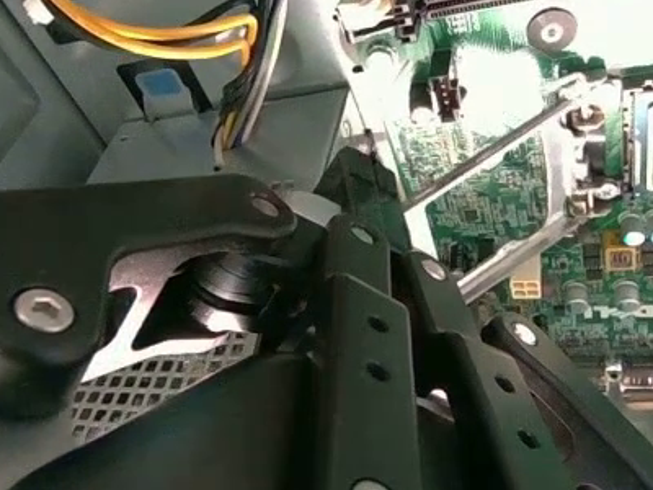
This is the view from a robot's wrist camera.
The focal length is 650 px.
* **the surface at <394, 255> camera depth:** 13 cm
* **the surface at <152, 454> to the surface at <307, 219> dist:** 7 cm
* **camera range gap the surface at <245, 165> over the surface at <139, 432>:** 12 cm
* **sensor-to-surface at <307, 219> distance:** 13 cm
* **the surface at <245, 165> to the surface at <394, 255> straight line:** 7 cm
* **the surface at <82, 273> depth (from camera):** 8 cm
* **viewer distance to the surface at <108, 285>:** 8 cm
